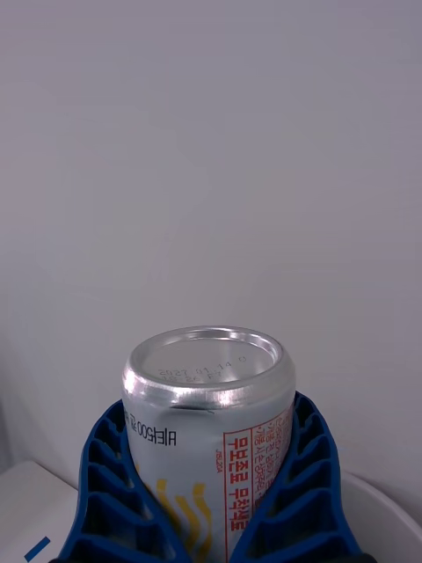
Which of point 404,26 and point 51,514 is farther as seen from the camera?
point 51,514

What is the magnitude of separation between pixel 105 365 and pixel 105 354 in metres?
0.02

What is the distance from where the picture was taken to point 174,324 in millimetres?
318

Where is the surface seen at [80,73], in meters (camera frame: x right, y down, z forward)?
(-0.108, -0.174, 0.284)

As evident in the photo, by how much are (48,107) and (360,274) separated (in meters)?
0.31

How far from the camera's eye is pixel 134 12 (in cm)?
23.6

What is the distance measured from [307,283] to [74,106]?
0.25m

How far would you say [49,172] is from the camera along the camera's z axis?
1.164 feet

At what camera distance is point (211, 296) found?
27.9 cm

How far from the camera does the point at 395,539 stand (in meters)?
0.21

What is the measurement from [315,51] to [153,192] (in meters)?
0.15

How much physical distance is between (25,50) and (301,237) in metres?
0.31

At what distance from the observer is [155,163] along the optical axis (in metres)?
0.27

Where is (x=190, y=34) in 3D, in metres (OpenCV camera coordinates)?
(-0.012, -0.158, 0.218)

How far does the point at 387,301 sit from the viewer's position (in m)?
0.20

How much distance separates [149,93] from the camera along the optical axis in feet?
0.82

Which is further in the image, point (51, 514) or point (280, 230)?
point (51, 514)

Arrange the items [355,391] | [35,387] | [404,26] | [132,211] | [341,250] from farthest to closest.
[35,387]
[132,211]
[355,391]
[341,250]
[404,26]

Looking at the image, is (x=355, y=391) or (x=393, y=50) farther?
(x=355, y=391)

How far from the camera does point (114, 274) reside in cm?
34.7

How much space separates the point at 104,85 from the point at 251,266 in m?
0.19

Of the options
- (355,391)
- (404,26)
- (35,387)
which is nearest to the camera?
(404,26)

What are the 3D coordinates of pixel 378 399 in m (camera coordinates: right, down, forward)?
(0.108, 0.076, 0.220)
